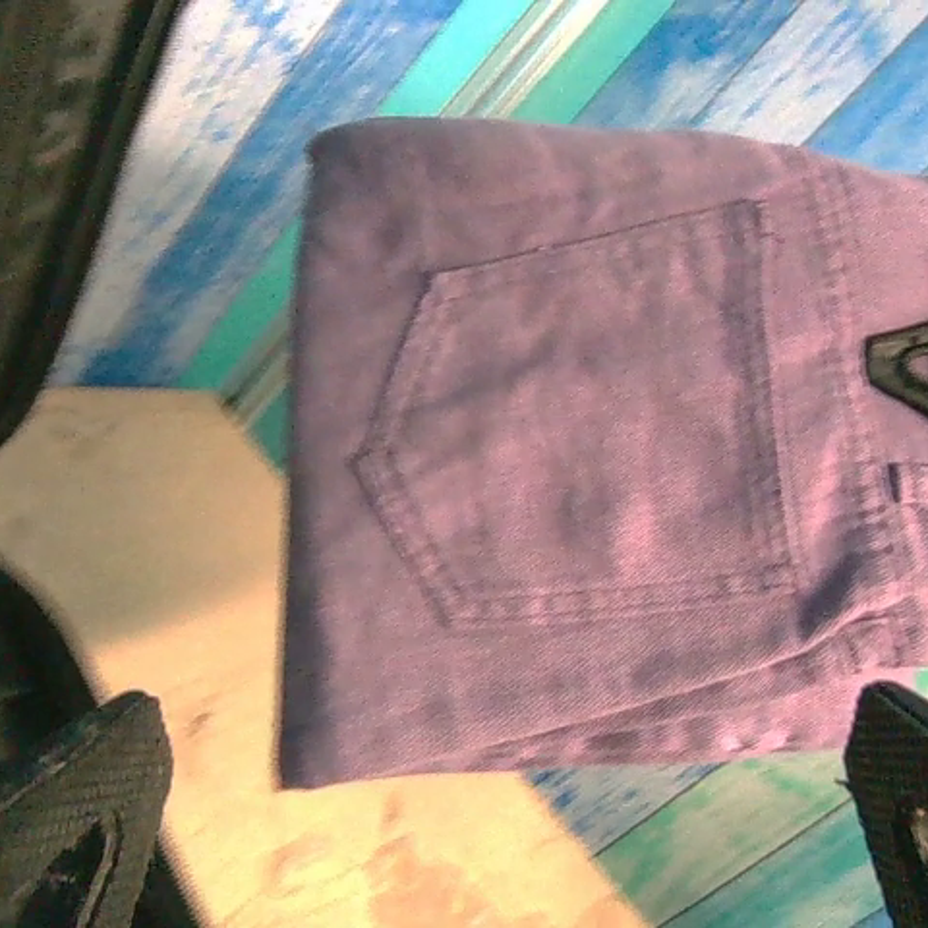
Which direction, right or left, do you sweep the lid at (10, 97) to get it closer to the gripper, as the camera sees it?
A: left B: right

B

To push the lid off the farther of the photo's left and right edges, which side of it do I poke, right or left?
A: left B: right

A

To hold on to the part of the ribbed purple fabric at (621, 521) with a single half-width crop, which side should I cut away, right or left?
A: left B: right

A

